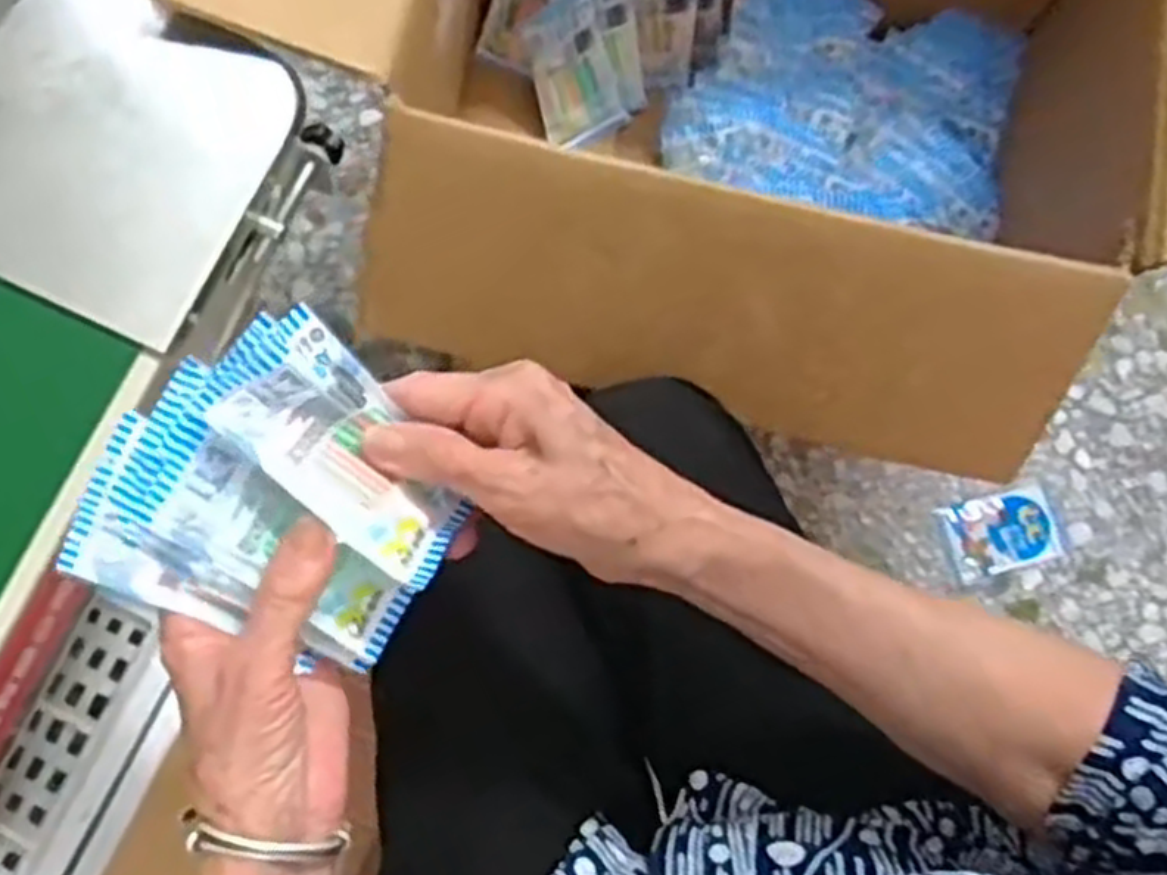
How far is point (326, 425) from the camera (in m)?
0.377
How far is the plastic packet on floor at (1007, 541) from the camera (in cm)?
93.8
